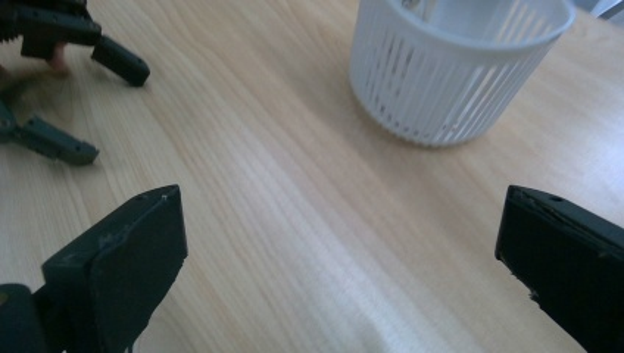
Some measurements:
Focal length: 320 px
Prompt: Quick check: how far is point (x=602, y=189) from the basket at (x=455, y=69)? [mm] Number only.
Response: 151

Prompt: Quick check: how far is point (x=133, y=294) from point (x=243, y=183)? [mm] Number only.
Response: 154

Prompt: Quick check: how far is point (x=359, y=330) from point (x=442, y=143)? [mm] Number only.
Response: 137

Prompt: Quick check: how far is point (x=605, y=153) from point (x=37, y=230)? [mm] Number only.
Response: 394

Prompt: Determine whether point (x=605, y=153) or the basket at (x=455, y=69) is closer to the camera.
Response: basket at (x=455, y=69)

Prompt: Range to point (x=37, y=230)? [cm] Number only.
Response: 19.5

